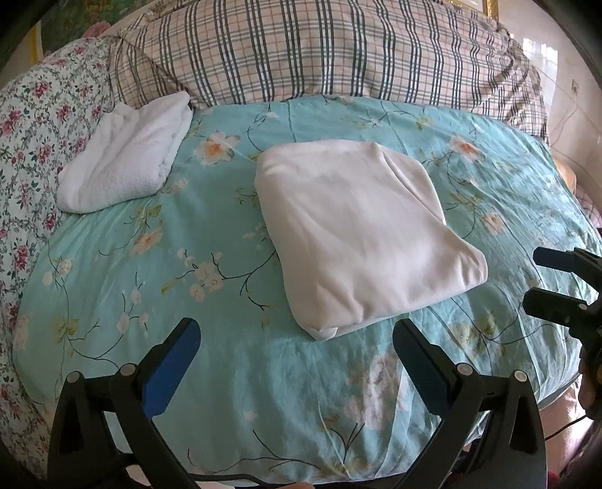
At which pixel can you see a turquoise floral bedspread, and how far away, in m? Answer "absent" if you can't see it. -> (187, 241), 0.31 m
